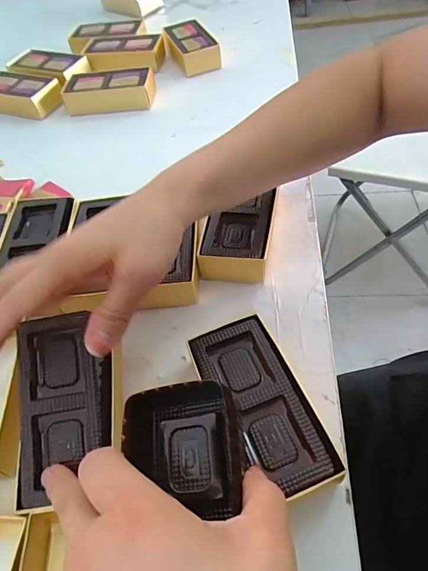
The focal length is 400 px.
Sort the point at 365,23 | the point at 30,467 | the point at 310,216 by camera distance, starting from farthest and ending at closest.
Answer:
the point at 365,23 > the point at 310,216 > the point at 30,467

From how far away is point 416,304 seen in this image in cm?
111.3

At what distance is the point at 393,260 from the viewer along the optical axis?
113.2cm

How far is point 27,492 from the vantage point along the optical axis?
0.227m

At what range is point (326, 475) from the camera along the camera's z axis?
0.214 m

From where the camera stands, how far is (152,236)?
0.724 ft

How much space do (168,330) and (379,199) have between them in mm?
1351

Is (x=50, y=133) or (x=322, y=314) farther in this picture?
(x=50, y=133)

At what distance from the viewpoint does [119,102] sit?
0.513 meters

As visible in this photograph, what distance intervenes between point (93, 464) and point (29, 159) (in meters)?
0.485

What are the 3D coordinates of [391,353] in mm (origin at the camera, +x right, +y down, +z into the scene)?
(475, 183, 1061)

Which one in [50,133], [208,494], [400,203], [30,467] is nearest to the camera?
[208,494]

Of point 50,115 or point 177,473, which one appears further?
point 50,115

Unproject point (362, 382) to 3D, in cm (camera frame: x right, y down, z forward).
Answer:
(17.6, 11.6, 47.2)

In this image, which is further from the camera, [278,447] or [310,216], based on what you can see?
[310,216]

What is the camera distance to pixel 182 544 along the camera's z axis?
14.4 centimetres

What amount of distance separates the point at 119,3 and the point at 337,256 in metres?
0.896

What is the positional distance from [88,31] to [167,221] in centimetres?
57.6

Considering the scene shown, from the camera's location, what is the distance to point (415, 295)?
1.129 meters

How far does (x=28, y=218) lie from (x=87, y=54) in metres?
0.332

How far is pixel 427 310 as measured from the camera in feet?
3.589

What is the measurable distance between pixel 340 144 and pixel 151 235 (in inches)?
7.12

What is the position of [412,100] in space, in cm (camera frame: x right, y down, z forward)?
(14.4, -13.4, 28.7)
